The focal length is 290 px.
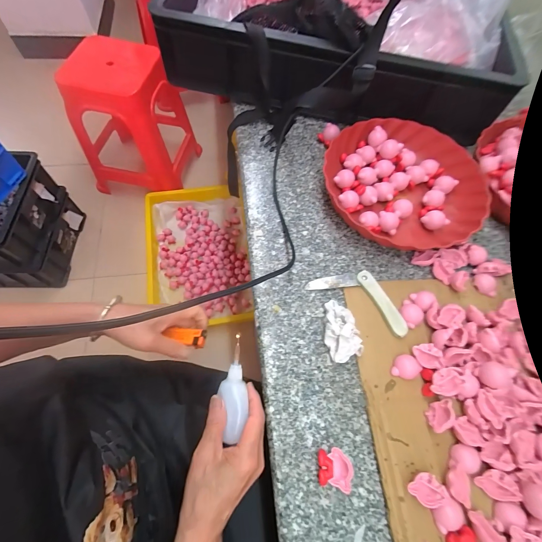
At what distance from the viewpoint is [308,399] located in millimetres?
336

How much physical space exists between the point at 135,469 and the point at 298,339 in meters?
0.230

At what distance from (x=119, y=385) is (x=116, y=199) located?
1242mm

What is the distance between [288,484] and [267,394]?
89 millimetres

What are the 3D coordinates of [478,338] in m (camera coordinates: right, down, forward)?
(0.259, 0.085, 0.357)

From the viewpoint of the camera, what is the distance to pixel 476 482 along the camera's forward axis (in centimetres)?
30.4

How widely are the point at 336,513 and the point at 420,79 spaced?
58.6cm

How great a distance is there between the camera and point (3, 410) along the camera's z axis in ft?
0.605

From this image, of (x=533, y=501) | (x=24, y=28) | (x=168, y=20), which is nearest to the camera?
(x=533, y=501)

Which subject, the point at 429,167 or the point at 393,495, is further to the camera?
the point at 429,167

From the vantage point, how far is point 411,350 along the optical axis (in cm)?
35.2

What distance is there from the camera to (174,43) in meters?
0.489

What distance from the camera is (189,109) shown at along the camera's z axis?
168.5 centimetres

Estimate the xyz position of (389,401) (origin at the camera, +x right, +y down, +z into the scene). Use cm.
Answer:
(13.9, 15.2, 33.6)

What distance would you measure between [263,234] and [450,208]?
1.019 ft

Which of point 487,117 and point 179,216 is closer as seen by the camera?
point 487,117

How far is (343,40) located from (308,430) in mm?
534

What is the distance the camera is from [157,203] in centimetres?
121.2

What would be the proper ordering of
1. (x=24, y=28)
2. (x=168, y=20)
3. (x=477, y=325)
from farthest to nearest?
(x=24, y=28) → (x=168, y=20) → (x=477, y=325)

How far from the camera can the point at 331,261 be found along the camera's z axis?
0.416 metres

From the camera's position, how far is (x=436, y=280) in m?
0.410

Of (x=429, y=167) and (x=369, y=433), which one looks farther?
(x=429, y=167)

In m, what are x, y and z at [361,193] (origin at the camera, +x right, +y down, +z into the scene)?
(0.138, -0.118, 0.436)
